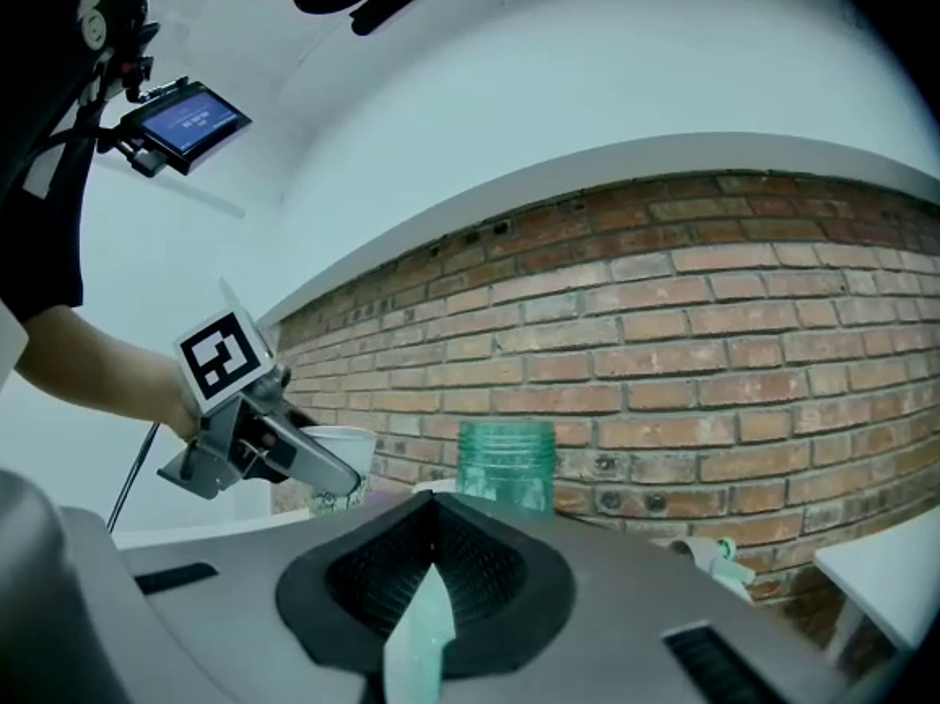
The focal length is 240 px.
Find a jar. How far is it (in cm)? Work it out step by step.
Position in the image: (508, 460)
Endpoints: (458, 462), (554, 467)
Size in pixels = sqrt((554 - 458)^2 + (467 - 462)^2) = 96 px
Real size ≈ 5.6 cm
Depth = focal length * real size / size in pixels = 240 * 5.6 / 96 = 14.0 cm
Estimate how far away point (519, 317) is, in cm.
47.2
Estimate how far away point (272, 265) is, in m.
1.056
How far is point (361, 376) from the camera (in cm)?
72.3
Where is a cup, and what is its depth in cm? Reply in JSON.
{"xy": [356, 444], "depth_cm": 19.8}
